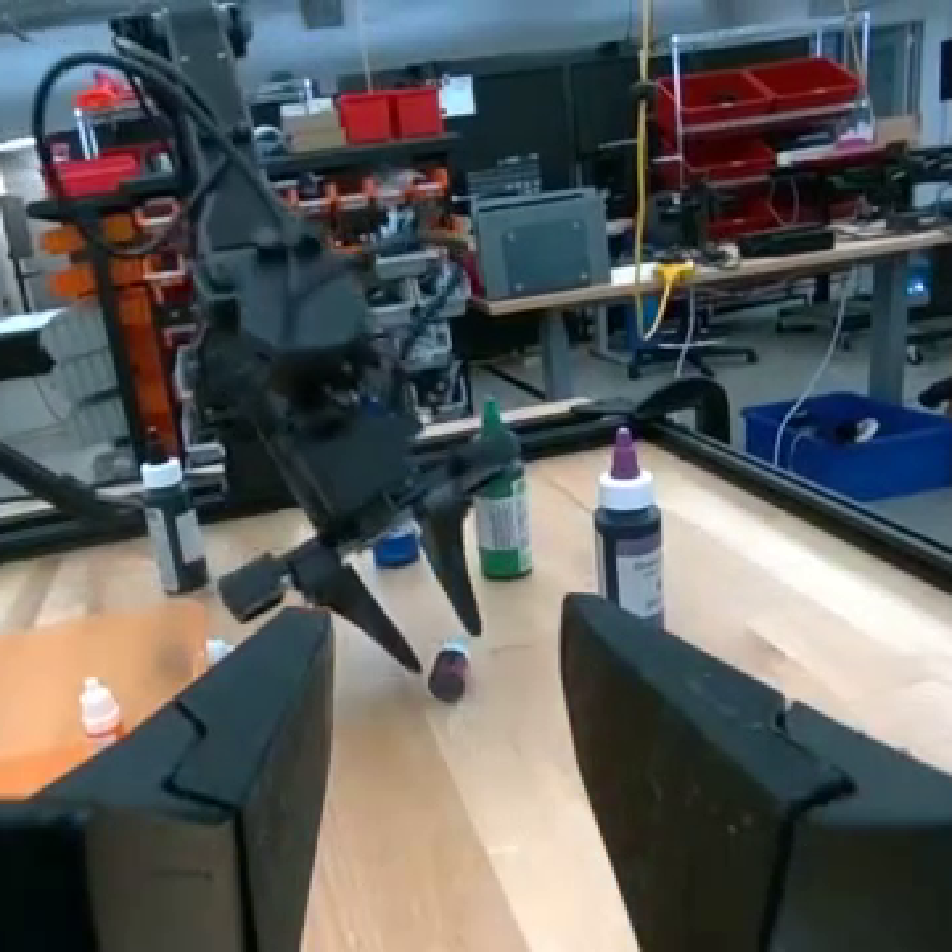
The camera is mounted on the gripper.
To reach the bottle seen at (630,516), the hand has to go right.
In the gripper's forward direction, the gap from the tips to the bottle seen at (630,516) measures 305 millimetres.
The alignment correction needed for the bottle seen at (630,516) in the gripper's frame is 122 millimetres to the right and 114 millimetres down.
